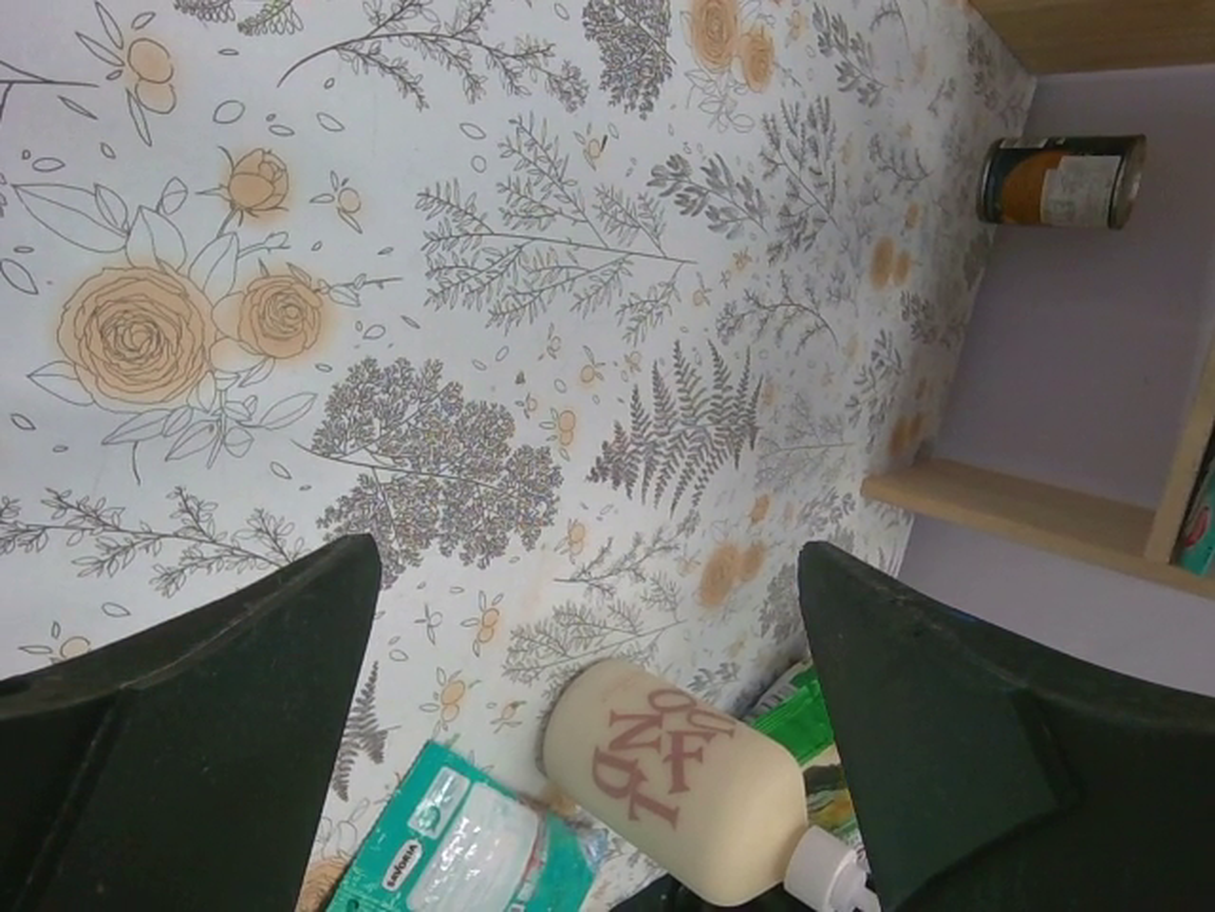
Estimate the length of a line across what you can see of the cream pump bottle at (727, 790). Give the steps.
Actual size ≈ 7.5 cm
Opposite edges: (668, 869), (768, 738)
Size in pixels = √((768 - 668)² + (869 - 738)²) = 165 px
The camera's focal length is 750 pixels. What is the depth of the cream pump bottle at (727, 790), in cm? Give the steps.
Distance from the camera = focal length · actual size / size in pixels = 750 · 7.5 / 165 = 34.1 cm
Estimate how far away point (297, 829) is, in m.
0.11
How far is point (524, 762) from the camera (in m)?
0.39
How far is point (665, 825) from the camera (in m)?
0.33
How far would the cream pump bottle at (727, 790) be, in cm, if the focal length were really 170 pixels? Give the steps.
Distance from the camera = focal length · actual size / size in pixels = 170 · 7.5 / 165 = 7.7 cm
